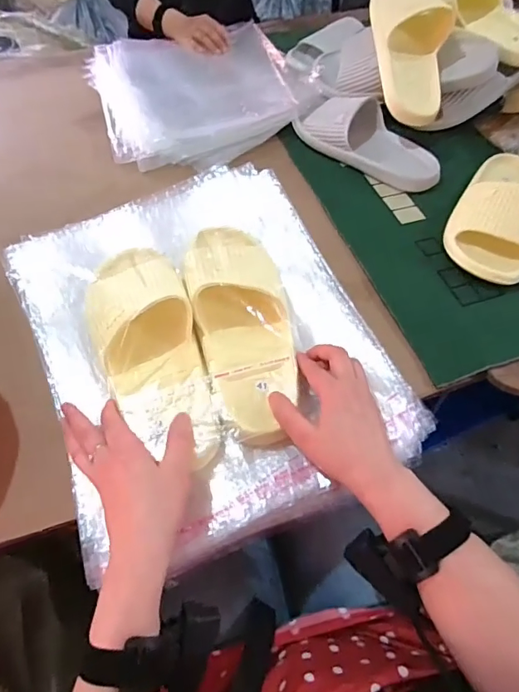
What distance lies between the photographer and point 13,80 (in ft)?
3.12

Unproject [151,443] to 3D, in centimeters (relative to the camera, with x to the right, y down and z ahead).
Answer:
(-10.1, 9.0, 45.0)

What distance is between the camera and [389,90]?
2.292ft

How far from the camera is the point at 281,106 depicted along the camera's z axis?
802 mm

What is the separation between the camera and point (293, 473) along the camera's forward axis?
0.45m

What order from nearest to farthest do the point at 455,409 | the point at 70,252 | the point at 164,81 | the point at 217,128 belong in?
the point at 70,252, the point at 217,128, the point at 164,81, the point at 455,409

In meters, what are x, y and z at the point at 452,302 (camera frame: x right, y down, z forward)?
(0.242, -0.055, 0.595)

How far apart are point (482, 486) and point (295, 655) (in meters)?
1.02

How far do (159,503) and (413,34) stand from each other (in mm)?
790

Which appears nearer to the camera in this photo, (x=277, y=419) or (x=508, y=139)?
(x=277, y=419)

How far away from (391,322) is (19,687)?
0.57 m

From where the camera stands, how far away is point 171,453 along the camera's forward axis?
1.397ft

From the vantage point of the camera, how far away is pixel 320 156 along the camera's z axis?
76.4 centimetres

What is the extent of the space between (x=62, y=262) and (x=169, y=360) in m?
0.18

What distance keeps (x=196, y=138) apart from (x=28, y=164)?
0.915 ft

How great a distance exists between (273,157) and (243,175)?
180 mm

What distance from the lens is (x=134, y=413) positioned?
0.47 meters

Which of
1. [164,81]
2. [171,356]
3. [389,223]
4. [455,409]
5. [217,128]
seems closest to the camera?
[171,356]

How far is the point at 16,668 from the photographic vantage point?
0.53 m

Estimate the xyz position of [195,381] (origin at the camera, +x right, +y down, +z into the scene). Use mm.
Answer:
(-65, 36, 485)

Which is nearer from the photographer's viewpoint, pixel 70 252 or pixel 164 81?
pixel 70 252

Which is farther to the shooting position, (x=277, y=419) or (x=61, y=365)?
(x=61, y=365)

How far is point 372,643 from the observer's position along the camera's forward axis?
0.47m
